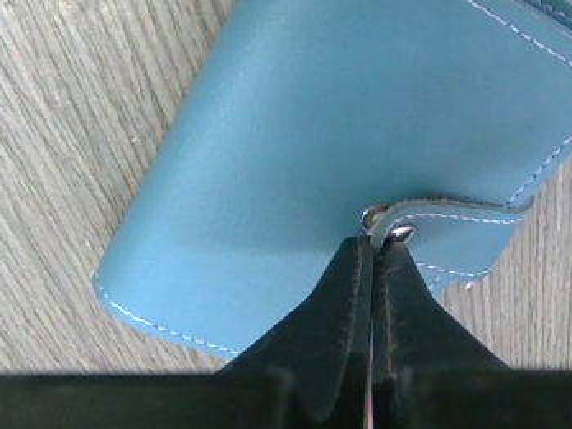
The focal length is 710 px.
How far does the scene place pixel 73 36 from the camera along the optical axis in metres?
0.143

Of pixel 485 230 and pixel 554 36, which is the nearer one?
pixel 554 36

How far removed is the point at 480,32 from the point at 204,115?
0.174 ft

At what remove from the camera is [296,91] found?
0.421ft

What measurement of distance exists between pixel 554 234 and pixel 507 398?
16.4cm

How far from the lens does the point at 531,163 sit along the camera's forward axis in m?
0.141

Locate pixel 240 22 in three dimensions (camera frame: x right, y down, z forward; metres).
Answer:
(-0.008, -0.034, 0.126)

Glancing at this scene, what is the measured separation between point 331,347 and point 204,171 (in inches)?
2.42

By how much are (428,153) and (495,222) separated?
0.98 inches

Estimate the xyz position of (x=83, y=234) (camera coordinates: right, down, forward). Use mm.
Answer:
(-47, 4, 177)

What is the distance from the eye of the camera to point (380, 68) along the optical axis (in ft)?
0.411

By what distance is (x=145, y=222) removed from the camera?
15.1 centimetres

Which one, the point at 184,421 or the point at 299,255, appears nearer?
the point at 184,421

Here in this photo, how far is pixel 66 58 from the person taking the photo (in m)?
0.146

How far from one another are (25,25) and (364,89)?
6.6 cm

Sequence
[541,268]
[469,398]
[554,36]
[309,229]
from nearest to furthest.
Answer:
[469,398]
[554,36]
[309,229]
[541,268]

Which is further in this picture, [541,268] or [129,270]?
[541,268]

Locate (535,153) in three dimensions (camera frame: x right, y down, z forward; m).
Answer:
(0.051, -0.012, 0.140)

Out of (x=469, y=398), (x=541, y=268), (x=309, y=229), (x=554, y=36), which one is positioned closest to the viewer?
(x=469, y=398)

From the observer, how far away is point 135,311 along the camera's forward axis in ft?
0.537

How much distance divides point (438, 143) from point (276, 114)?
0.104 ft

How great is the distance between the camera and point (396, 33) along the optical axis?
121 millimetres

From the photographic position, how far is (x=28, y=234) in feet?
0.577
